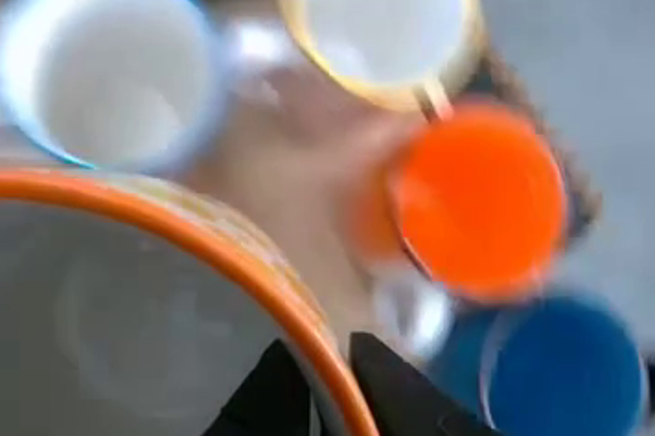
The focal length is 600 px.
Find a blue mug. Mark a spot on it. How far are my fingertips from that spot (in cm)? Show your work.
Where the fingertips would meet: pixel (325, 362), depth ~ 10.9 cm
Blue mug: pixel (540, 367), depth ~ 31.4 cm
Ahead = object depth - fingertip depth = 31.4 - 10.9 = 20.5 cm
Right of the fingertips ~ 13.3 cm
Down from the fingertips ~ 3.8 cm
Distance = sqrt(ahead**2 + right**2 + down**2) = sqrt(20.5**2 + 13.3**2 + 3.8**2) = 24.7 cm
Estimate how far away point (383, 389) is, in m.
0.08
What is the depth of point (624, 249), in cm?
131.8
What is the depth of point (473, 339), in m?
0.27
